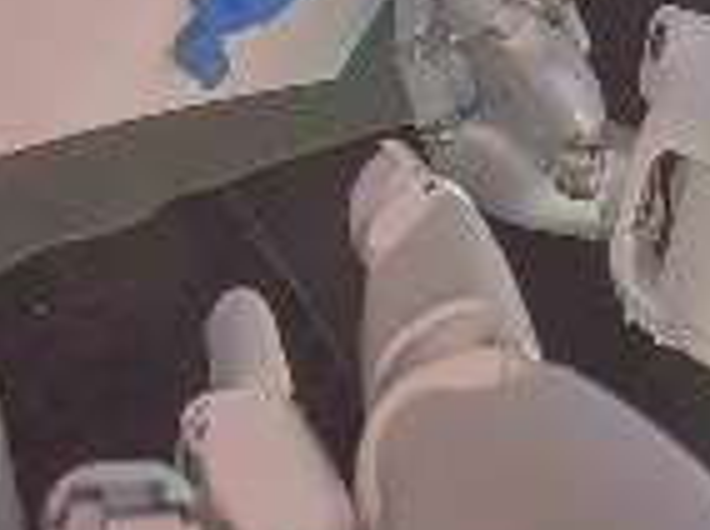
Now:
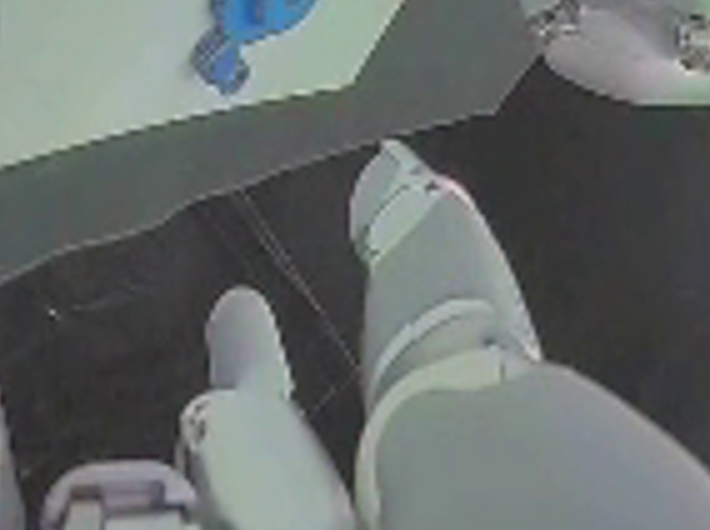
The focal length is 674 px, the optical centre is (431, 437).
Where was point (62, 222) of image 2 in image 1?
[40, 218]
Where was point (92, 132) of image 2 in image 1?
[70, 126]
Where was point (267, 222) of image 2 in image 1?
[257, 218]
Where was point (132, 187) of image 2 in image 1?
[112, 182]
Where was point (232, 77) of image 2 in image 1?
[213, 70]
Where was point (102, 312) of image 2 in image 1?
[87, 308]
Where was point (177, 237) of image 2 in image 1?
[163, 232]
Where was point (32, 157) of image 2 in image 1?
[8, 152]
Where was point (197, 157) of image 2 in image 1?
[179, 151]
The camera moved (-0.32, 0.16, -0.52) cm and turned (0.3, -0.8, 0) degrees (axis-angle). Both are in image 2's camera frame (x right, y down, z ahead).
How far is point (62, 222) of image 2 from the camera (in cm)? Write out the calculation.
In image 1: (40, 218)
Lens distortion: too large to triangulate
Estimated depth ≈ 28.4 cm
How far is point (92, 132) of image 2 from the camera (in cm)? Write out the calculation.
In image 1: (70, 126)
Lens distortion: too large to triangulate
Estimated depth ≈ 25.3 cm
